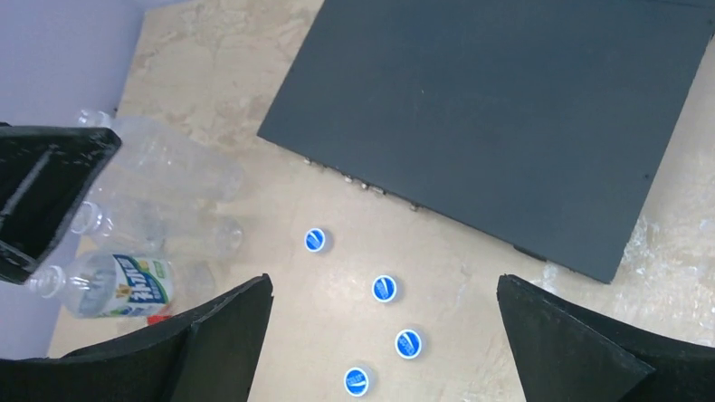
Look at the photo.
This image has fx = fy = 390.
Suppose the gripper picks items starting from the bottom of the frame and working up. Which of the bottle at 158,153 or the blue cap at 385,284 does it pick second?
The bottle
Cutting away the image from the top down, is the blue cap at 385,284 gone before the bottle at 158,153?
No
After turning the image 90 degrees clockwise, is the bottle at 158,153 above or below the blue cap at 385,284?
Above
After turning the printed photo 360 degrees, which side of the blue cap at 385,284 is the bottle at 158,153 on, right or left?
Left
